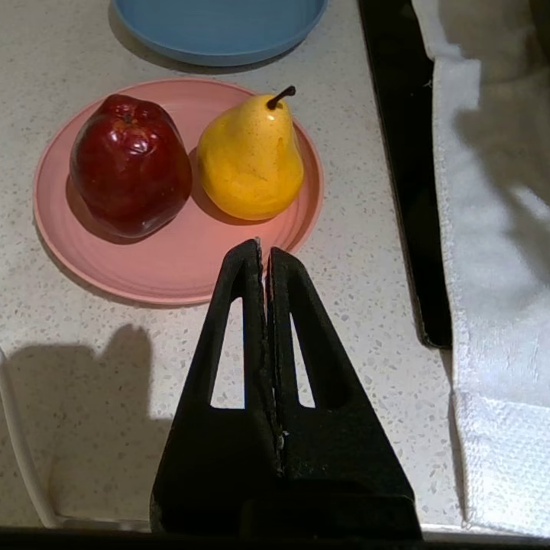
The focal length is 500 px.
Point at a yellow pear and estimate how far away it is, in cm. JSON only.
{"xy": [250, 165], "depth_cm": 29.0}
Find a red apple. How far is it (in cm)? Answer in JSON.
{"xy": [128, 159], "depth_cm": 26.9}
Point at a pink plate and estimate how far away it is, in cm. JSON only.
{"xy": [156, 270], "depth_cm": 31.6}
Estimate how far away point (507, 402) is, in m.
0.28
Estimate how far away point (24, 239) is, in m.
0.33
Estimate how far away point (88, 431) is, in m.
0.27
